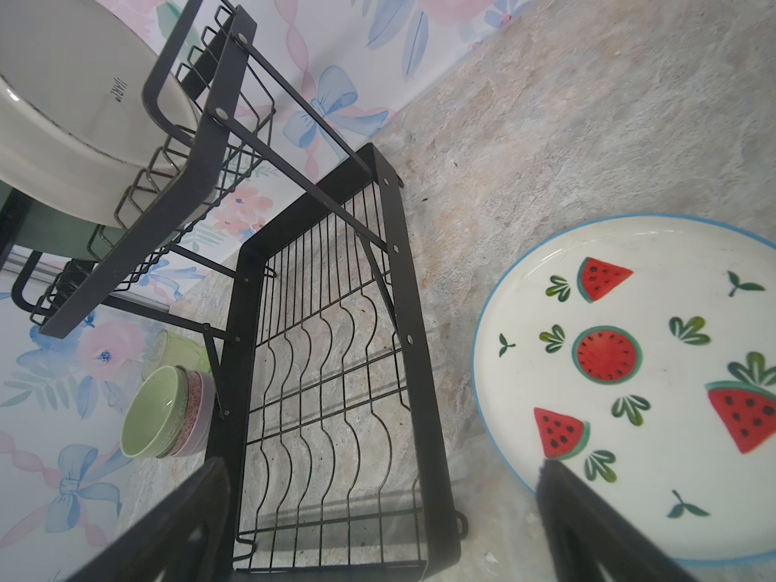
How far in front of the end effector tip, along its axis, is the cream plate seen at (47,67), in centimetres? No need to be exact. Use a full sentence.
The fingertips would come level with the cream plate seen at (47,67) after a forward move of 18 centimeters.
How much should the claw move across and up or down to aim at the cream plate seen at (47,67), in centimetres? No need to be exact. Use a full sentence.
Aligning the claw with the cream plate seen at (47,67) in the tool frame takes 20 centimeters left and 11 centimeters up.
